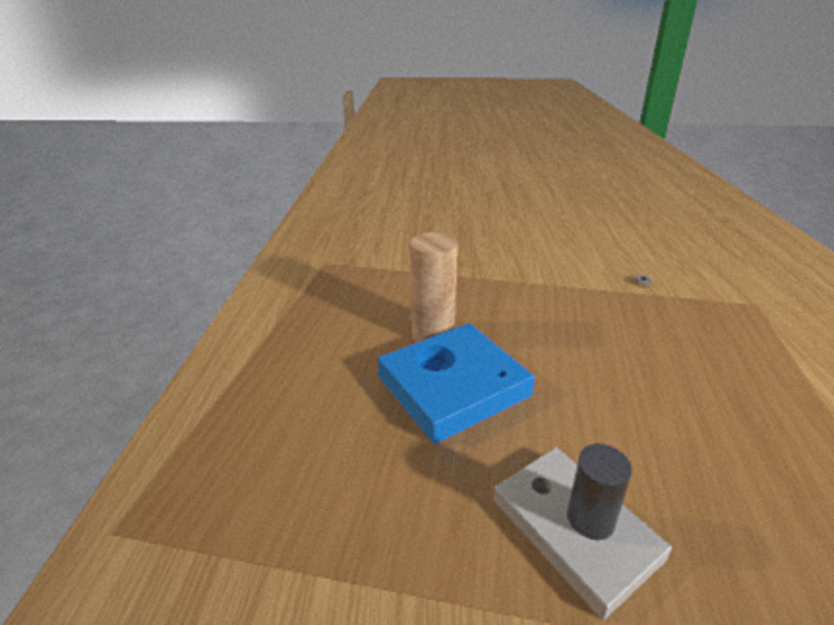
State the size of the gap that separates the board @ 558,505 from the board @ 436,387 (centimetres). ~4.8 cm
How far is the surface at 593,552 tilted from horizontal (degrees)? ~0 degrees
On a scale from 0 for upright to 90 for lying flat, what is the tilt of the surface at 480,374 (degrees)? ~90 degrees
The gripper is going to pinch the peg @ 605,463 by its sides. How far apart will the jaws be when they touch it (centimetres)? ~2.4 cm
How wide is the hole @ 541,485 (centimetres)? ~1.1 cm
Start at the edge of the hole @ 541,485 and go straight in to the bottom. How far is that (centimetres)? ~1.0 cm
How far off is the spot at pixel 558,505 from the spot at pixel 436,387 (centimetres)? ~10.3 cm
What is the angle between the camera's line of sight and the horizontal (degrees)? ~34 degrees
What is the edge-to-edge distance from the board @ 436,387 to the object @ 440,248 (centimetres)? ~0.6 cm
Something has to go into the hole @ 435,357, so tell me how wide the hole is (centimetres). ~2.9 cm
